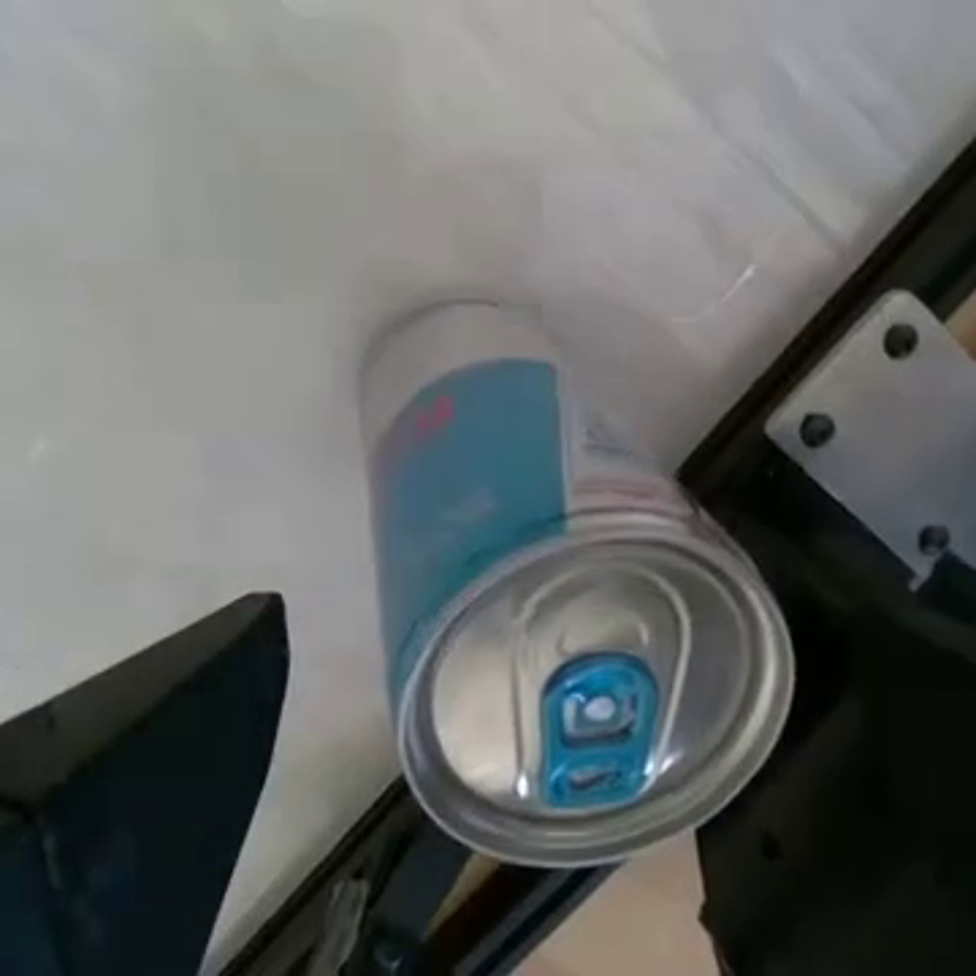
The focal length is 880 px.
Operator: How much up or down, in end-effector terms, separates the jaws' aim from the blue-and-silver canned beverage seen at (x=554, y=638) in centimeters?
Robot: down by 0.9
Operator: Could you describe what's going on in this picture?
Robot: A drink can with a silver lid and a blue pull tab stands on a pale, shiny surface, seen from above at an angle. Dark gripper jaws sit on either side of it, and a silvery plate with holes is visible at the right.
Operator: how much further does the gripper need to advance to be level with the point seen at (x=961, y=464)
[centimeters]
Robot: 13.1
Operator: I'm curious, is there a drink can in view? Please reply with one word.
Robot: Yes
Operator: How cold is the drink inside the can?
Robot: I can't tell its temperature from a photo.
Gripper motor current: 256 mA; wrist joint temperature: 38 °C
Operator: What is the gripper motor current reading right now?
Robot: 256 mA
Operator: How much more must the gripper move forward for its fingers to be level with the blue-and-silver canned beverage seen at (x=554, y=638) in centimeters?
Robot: 1.5
